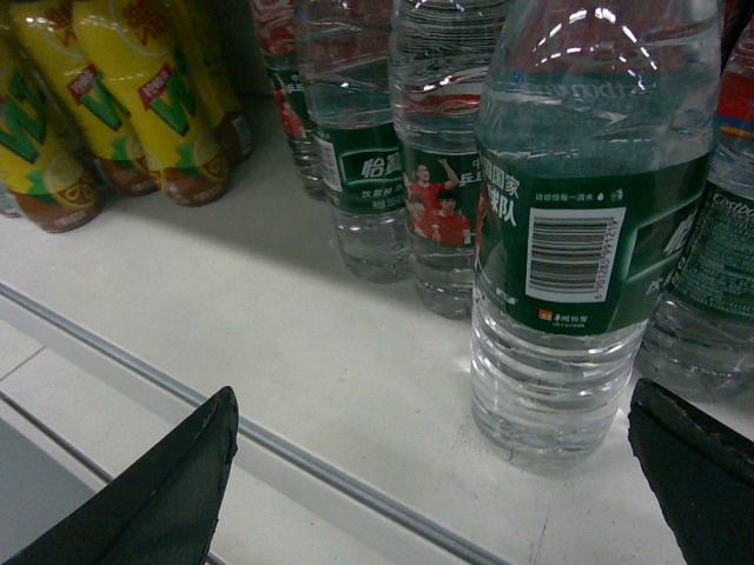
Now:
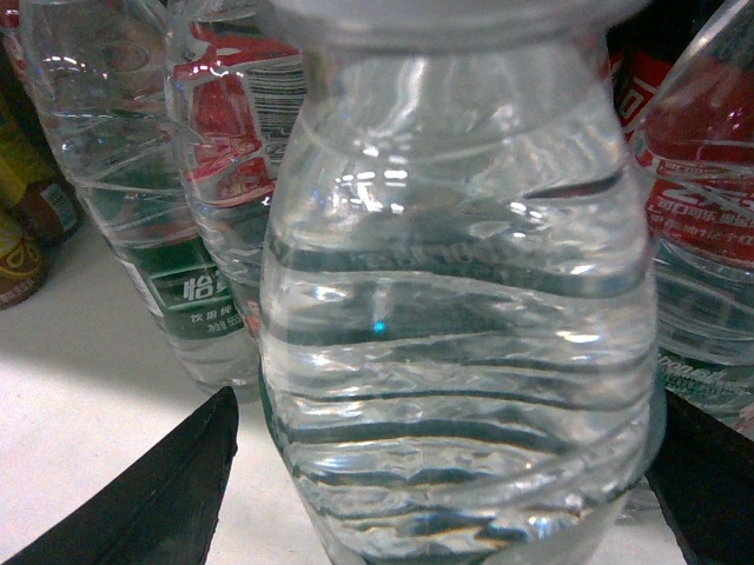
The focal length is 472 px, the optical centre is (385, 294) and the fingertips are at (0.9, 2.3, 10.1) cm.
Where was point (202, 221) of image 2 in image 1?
[397, 103]
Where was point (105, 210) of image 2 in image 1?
[323, 99]
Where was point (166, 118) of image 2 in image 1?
[390, 27]
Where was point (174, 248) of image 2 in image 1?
[364, 132]
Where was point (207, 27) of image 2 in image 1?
out of view
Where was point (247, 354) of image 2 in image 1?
[395, 234]
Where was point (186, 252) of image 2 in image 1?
[371, 136]
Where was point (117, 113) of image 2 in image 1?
[355, 23]
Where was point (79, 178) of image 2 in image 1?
[317, 73]
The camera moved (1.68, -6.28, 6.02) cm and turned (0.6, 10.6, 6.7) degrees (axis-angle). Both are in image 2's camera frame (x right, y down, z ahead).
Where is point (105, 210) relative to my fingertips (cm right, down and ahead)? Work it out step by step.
Match in image 1: (323, 99)
Lens distortion: small
With the camera's turn undone = (323, 99) rotated by (-0.6, -10.6, -6.7) degrees = (208, 110)
Shift in x = 208 − 105 = 103 px
Pixels from centre = 208 − 385 = -177 px
Depth = (focal length × move right − pixels from centre × move ahead) / shift = (472 × 1.68 − (-177) × 6.02) / 103 = (792.96 − (-1065.54)) / 103 = 1858.5 / 103 = 18.0 cm
Right of the camera = (x − centre x) × depth / focal length = (105 − 385) × 18.0 / 472 = -10.7 cm
Down from the camera = (y − centre y) × depth / focal length = (210 − 294) × 18.0 / 472 = -3.2 cm
Offset = (right, down, depth) − fingertips = (-10.7, -3.2, 18.0) − (0.9, 2.3, 10.1) = (-11.6, -5.5, 7.9) cm
Is that point where the fingertips would close? no
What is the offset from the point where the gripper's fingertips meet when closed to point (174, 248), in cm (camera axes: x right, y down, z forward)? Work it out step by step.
Match in image 1: (364, 132)
Lens distortion: small
With the camera's turn undone = (364, 132) rotated by (-0.6, -10.6, -6.7) degrees = (256, 142)
Shift in y = 142 − 248 = -106 px
Pixels from centre = 142 − 294 = -152 px
Depth = (focal length × move down − pixels from centre × move ahead) / shift = (472 × (-6.28) − (-152) × 6.02) / (-106) = (-2964.16 − (-915.04)) / (-106) = -2049.12 / (-106) = 19.3 cm
Right of the camera = (x − centre x) × depth / focal length = (174 − 385) × 19.3 / 472 = -8.6 cm
Down from the camera = (y − centre y) × depth / focal length = (248 − 294) × 19.3 / 472 = -1.9 cm
Offset = (right, down, depth) − fingertips = (-8.6, -1.9, 19.3) − (0.9, 2.3, 10.1) = (-9.5, -4.2, 9.2) cm
Is that point where the fingertips would close? no
